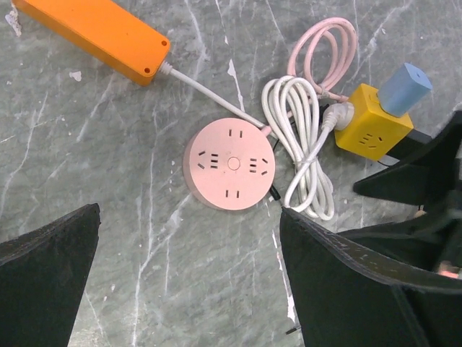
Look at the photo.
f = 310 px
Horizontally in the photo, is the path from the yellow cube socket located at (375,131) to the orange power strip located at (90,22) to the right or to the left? left
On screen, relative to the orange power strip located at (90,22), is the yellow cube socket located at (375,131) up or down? down
